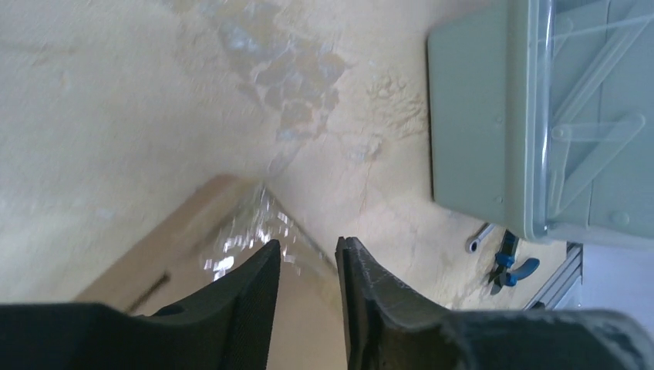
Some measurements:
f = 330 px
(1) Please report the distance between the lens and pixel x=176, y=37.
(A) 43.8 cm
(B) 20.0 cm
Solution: (B) 20.0 cm
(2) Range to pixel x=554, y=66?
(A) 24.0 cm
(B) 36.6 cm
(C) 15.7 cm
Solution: (A) 24.0 cm
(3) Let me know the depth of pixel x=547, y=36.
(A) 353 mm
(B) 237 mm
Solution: (B) 237 mm
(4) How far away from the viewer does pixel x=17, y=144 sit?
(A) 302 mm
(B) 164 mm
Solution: (B) 164 mm
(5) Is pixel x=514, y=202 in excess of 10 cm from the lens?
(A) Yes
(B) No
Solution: (A) Yes
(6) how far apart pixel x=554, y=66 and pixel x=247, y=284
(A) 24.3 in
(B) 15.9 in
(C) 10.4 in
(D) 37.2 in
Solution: (C) 10.4 in
